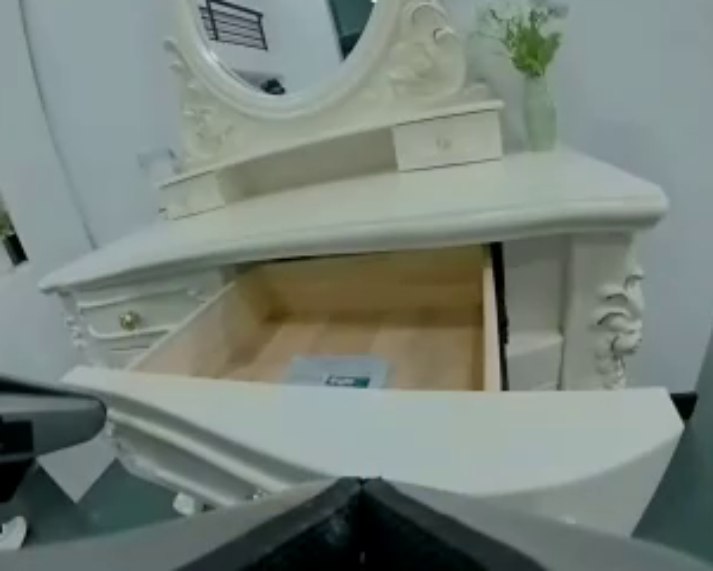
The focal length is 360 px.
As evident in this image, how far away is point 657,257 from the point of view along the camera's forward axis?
60.8cm

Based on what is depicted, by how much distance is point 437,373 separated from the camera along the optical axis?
315mm

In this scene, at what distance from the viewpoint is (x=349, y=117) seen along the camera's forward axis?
2.192 feet

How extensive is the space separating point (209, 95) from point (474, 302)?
0.73 meters

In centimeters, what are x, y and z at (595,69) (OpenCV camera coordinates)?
(42.6, -39.3, 51.4)

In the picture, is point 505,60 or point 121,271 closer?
point 121,271

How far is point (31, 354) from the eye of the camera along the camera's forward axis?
0.88 metres

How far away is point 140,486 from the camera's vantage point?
958 mm

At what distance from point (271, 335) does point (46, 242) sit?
1.06 metres

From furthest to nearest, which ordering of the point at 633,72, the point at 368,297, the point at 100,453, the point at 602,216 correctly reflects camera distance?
1. the point at 100,453
2. the point at 633,72
3. the point at 368,297
4. the point at 602,216

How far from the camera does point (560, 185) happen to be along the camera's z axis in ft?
1.01

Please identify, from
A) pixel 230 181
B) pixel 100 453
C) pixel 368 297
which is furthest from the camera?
pixel 100 453

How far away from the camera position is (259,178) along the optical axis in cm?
74.4

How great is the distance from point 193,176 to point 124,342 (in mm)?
366

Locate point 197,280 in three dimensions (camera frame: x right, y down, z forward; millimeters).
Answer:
(-215, -8, 458)

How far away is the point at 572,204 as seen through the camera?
262 millimetres

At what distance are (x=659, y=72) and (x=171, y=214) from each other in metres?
1.04

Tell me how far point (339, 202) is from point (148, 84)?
75.8cm

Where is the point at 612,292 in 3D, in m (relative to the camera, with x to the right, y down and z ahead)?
(0.240, 0.004, 0.290)

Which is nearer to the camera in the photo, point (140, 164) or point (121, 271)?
point (121, 271)

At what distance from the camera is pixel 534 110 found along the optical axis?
1.698 ft

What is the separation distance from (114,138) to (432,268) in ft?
3.40

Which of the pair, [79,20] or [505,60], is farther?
[79,20]
